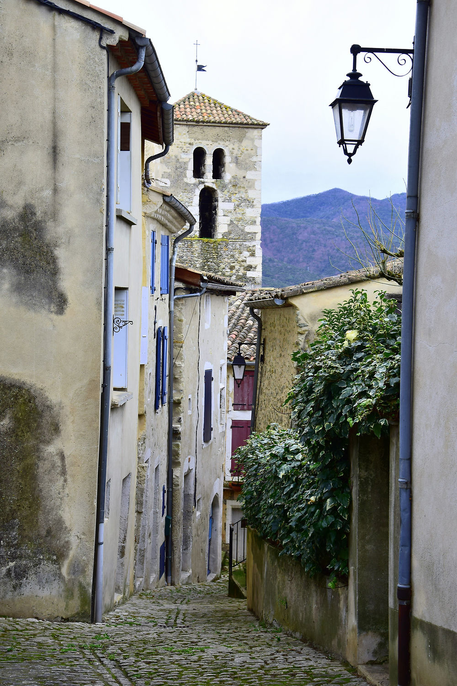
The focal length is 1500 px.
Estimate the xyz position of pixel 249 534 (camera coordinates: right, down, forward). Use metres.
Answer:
(0.32, 2.84, 22.25)

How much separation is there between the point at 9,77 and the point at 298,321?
952 centimetres

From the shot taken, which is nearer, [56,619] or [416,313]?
[416,313]

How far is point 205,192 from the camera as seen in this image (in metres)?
61.6

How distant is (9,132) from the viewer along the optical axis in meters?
14.8

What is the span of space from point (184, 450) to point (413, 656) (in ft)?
73.7

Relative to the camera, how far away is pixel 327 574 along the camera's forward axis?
1300cm

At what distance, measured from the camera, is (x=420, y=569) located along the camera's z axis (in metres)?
9.12

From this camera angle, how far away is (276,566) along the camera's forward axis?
673 inches

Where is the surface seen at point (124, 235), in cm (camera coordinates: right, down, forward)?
(-125, -129, 1803)

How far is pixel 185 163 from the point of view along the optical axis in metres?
60.2

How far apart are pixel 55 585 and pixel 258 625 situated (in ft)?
13.1

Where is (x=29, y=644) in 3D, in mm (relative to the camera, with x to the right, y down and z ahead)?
(-1582, 2395, 11928)

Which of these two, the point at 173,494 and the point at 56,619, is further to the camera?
the point at 173,494

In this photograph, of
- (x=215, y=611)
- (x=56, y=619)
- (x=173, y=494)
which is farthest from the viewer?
(x=173, y=494)

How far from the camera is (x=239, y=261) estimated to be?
59175mm

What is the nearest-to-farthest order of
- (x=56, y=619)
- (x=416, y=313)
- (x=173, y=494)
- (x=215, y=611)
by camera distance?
(x=416, y=313)
(x=56, y=619)
(x=215, y=611)
(x=173, y=494)

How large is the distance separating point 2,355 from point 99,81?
2.93 m

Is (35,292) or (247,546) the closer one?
(35,292)

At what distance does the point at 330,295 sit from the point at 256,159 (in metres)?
37.2

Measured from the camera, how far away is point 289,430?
19.2 metres

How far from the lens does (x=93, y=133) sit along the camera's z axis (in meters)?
15.1

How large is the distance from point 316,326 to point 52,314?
904 cm
